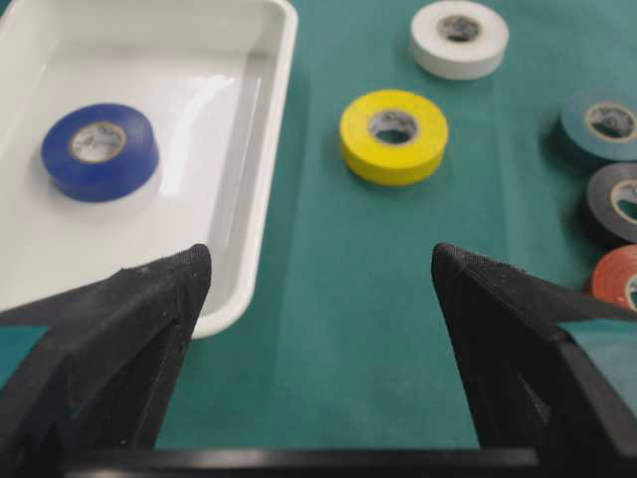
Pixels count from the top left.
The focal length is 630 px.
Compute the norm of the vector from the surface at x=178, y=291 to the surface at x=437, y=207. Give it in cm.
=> 30.6 cm
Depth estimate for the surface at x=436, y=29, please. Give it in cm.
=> 50.2 cm
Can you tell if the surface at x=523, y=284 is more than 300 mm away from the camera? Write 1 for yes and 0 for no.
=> 0
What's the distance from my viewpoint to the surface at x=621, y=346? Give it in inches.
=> 3.6 in
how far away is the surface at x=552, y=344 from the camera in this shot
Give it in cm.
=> 9.3 cm
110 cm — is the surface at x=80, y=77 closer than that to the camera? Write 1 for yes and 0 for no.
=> 1
